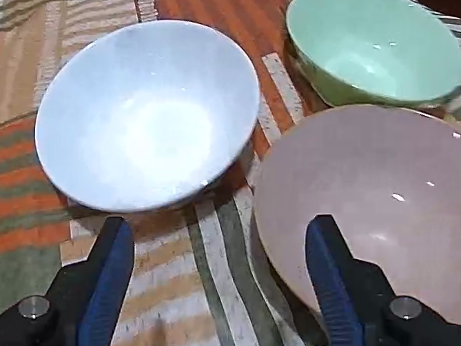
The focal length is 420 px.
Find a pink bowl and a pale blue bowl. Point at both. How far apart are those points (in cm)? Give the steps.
Pink bowl: pixel (393, 217), depth ≈ 24.7 cm
Pale blue bowl: pixel (145, 117), depth ≈ 30.1 cm
Difference across the image ≈ 17.5 cm
Depth difference = 30.1 - 24.7 = 5.4 cm
Straight-line distance = sqrt(difference across the image^2 + depth difference^2) = sqrt(17.5^2 + 5.4^2) = 18.3 cm
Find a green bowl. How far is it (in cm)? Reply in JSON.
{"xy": [373, 48], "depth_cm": 34.9}
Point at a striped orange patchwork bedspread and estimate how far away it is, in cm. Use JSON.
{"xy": [1, 224], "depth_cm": 25.0}
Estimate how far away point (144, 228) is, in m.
0.247
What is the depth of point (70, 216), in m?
0.257
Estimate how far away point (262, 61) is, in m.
0.331
